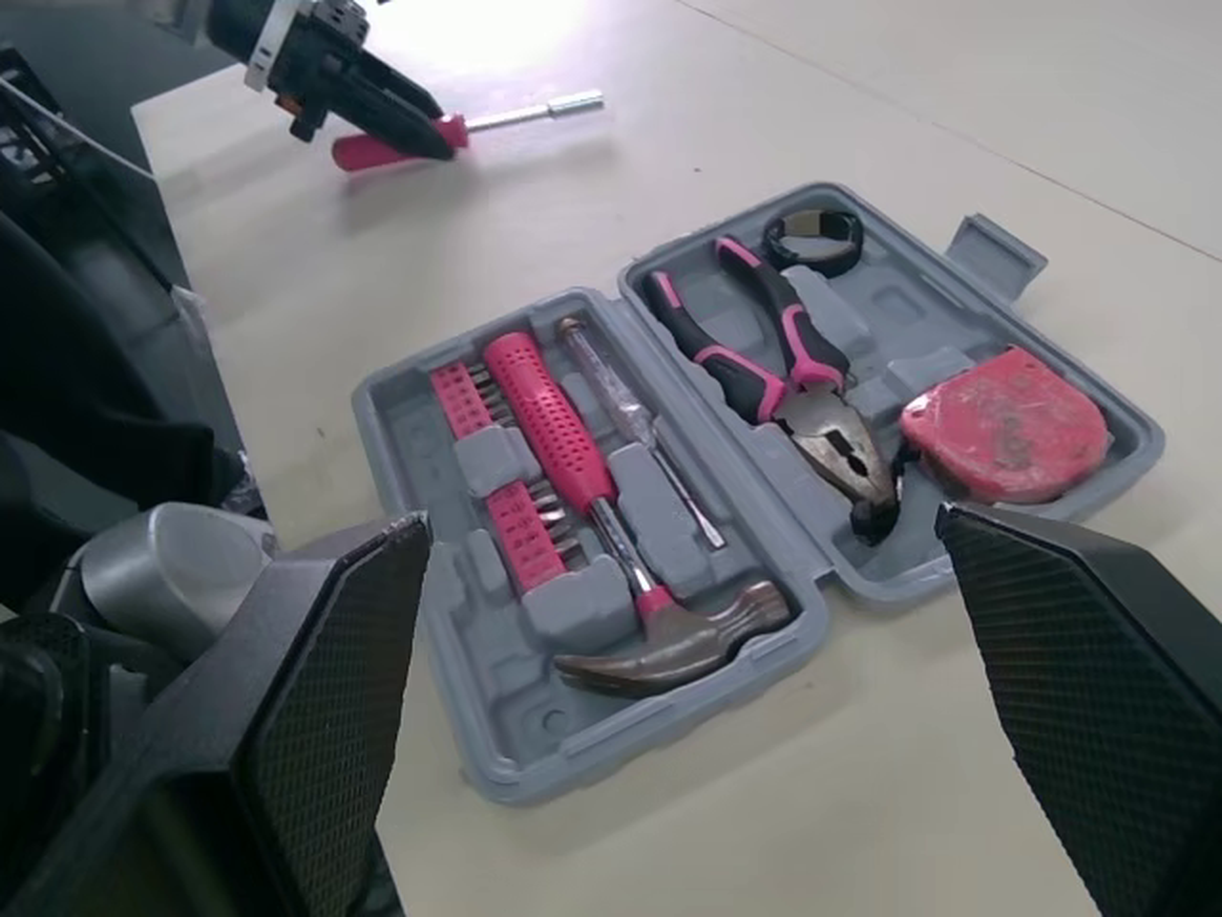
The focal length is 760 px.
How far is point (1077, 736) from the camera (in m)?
0.07
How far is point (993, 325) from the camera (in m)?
0.29
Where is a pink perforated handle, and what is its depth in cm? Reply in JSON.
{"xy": [554, 428], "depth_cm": 29.6}
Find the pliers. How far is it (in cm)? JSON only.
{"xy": [804, 402], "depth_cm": 28.9}
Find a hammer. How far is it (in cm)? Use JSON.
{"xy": [690, 644], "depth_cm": 23.8}
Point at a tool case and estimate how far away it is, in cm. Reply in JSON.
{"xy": [919, 316], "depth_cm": 31.0}
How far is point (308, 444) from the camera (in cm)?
34.2
